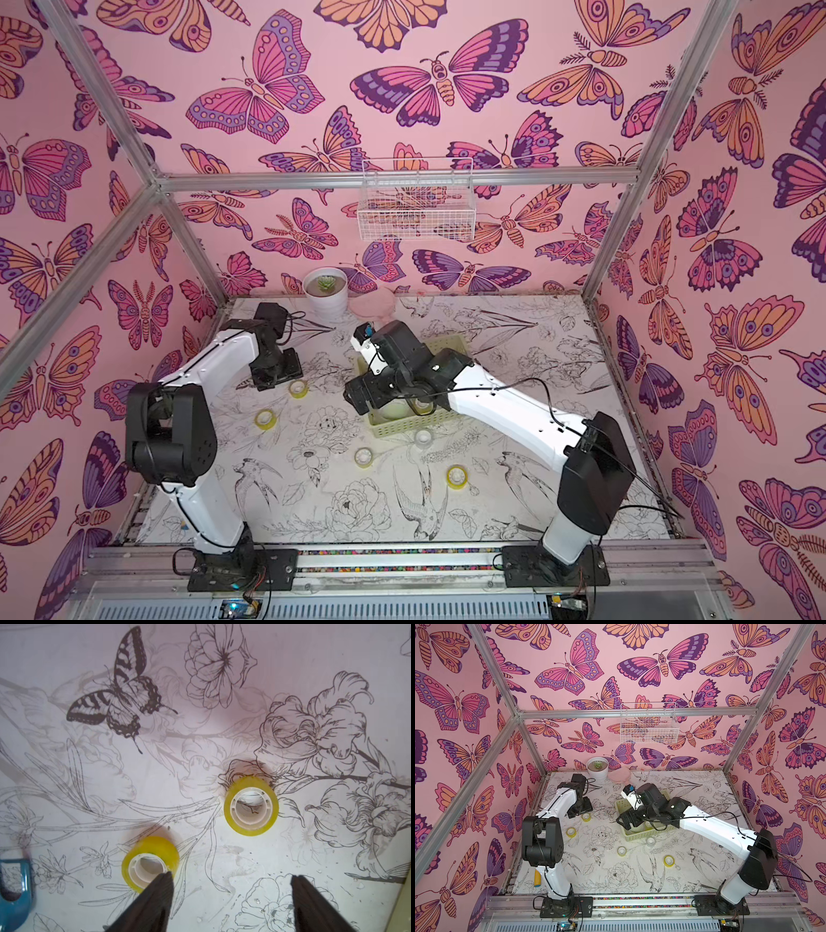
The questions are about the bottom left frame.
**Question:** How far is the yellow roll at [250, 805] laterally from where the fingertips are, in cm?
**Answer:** Right 1.7 cm.

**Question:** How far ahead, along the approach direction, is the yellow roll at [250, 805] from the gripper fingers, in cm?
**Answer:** 7.8 cm.

